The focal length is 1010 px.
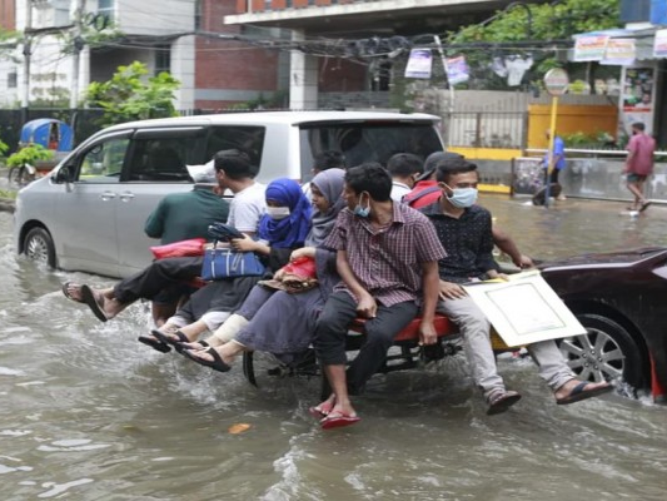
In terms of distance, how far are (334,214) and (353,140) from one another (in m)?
2.14

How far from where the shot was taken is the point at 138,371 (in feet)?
24.2

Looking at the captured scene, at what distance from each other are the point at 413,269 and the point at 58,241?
5.93 meters

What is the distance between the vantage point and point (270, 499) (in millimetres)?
4909

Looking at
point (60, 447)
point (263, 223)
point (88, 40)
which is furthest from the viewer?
point (88, 40)

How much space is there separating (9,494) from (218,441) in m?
1.29

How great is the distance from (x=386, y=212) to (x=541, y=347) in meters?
1.18

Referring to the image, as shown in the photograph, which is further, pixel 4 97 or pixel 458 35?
pixel 4 97

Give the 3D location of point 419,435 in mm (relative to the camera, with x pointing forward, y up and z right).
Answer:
(5947, -1074, 501)

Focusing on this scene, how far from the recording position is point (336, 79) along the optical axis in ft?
134

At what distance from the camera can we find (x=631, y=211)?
58.3ft

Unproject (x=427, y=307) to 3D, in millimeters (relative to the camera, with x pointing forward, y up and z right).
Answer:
(5883, -328, 538)

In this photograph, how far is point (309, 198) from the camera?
22.8ft

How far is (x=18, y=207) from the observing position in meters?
11.4

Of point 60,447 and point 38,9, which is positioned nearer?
point 60,447

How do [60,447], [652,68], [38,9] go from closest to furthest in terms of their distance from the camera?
1. [60,447]
2. [652,68]
3. [38,9]

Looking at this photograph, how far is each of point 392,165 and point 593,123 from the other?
17.4 m

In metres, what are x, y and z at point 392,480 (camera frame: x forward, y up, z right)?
(5.17, -1.16, 0.30)

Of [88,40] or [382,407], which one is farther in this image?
[88,40]

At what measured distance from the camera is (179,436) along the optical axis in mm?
5868

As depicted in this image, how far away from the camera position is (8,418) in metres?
6.10

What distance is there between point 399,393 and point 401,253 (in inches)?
54.4

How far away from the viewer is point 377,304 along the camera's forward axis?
5.88 m
